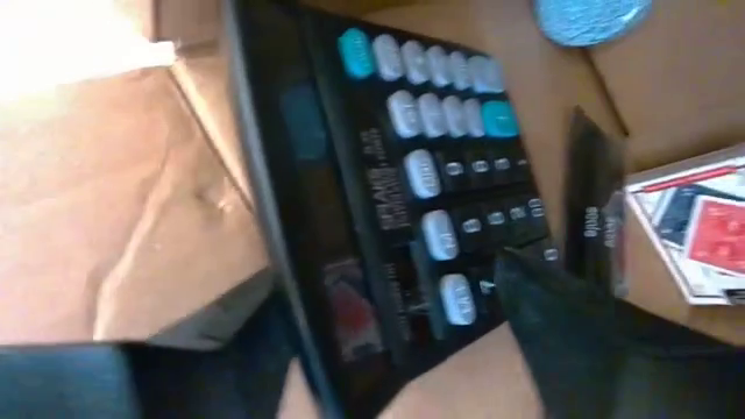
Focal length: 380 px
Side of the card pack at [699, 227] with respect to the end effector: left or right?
Right, that's it.
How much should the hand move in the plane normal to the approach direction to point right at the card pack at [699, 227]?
It's 19.6 cm to the right and 3.8 cm down in the gripper's frame.
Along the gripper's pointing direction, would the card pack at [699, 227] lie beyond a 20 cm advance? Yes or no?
No.
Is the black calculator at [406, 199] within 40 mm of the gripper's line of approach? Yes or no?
Yes.
